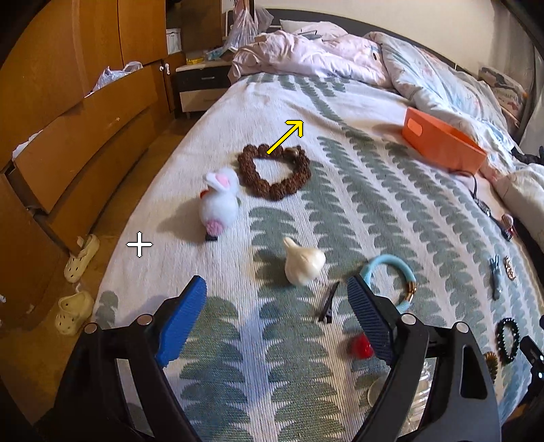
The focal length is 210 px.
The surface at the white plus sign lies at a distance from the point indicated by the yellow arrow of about 34 cm.
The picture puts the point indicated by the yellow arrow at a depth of 37 cm.
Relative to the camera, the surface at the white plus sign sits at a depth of 19 cm.
